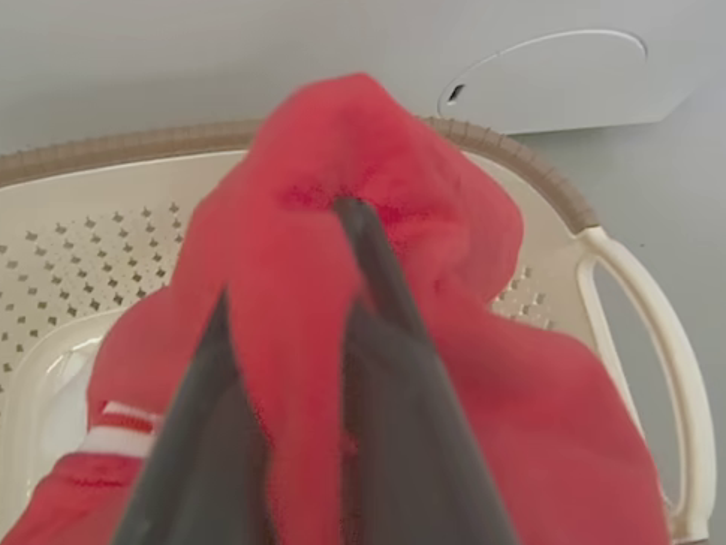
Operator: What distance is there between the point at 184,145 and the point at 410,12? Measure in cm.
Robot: 11.9 centimeters
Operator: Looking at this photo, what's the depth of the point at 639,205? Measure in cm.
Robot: 50.6 centimeters
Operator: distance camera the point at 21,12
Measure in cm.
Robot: 28.4 centimeters
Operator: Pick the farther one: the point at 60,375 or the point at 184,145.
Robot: the point at 60,375
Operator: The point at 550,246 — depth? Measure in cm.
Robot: 33.7 centimeters
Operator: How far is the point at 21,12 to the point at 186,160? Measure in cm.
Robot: 9.0 centimeters
